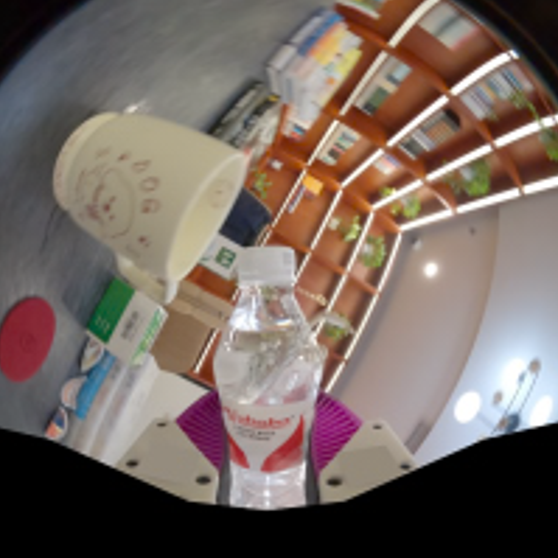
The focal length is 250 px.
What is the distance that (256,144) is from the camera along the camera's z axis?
41.0 cm

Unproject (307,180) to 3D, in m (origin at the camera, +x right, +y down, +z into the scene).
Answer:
(0.297, -1.017, 2.393)

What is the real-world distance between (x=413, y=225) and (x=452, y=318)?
115.9 centimetres

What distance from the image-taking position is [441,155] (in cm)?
147.4

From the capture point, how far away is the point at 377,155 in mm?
1750

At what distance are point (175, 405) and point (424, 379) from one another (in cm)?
174.3

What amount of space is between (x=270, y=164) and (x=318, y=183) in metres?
0.548

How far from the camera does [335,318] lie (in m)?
0.394

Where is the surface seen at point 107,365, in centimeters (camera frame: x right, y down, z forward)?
(-25.8, 13.0, 28.7)

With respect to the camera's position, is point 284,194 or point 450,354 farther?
point 284,194

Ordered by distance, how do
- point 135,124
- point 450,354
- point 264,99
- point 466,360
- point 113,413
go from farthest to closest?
point 450,354, point 466,360, point 264,99, point 113,413, point 135,124

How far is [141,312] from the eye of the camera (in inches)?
10.08

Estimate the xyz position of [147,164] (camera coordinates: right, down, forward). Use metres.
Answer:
(-0.060, -0.054, 0.092)

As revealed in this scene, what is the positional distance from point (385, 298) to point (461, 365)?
1289mm

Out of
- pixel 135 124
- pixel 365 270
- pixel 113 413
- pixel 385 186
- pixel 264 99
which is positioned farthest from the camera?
pixel 365 270

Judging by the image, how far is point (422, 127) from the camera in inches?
49.58

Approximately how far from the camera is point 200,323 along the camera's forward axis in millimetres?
989

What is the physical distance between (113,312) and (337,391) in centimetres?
260.9

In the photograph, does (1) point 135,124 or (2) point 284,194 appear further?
(2) point 284,194

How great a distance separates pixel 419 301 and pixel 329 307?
913 millimetres

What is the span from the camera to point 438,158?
152.2 cm

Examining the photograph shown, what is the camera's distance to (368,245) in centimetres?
249.9

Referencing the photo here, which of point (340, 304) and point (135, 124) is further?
point (340, 304)
